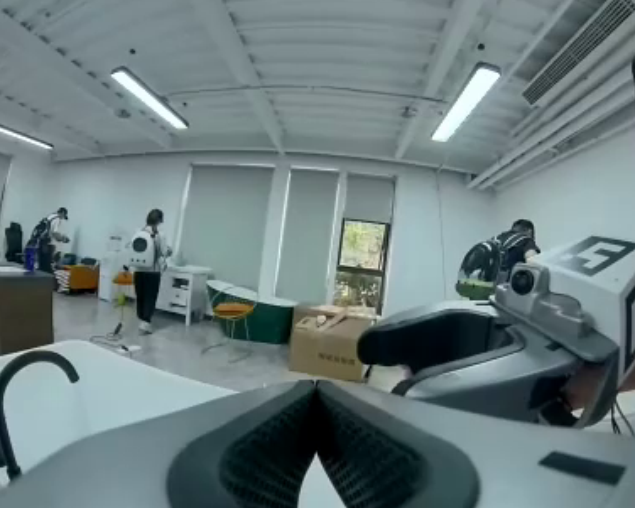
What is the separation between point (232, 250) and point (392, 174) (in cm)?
288.1

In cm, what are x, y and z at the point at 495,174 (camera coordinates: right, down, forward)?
(249.6, -110.2, 309.7)

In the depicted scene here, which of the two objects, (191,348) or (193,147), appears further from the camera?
(193,147)

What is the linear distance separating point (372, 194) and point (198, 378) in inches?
137.64

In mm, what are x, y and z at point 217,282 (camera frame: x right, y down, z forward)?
(-1486, 430, 3605)

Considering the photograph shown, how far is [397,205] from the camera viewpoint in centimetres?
388.3

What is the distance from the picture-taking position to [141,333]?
2.777 m

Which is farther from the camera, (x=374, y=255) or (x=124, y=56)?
(x=374, y=255)

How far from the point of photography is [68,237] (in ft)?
13.702

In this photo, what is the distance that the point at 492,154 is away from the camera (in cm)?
320.5

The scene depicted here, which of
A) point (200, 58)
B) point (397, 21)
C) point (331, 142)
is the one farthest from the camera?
point (331, 142)

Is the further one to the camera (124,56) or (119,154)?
(119,154)

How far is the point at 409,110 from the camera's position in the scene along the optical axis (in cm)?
216.7

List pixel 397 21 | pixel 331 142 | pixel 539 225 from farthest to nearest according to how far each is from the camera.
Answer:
pixel 331 142
pixel 539 225
pixel 397 21

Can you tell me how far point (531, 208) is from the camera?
280.6 centimetres

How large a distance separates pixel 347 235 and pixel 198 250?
2510 millimetres

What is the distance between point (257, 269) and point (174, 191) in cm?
208.0

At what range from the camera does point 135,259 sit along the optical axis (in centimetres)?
287.0

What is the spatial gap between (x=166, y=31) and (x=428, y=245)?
4203 mm

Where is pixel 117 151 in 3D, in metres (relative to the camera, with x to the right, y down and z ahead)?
(-3.945, -2.048, 4.036)

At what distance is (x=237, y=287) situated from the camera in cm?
355.2

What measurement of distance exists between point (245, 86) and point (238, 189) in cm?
202.8

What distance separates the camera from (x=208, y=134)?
12.440 ft
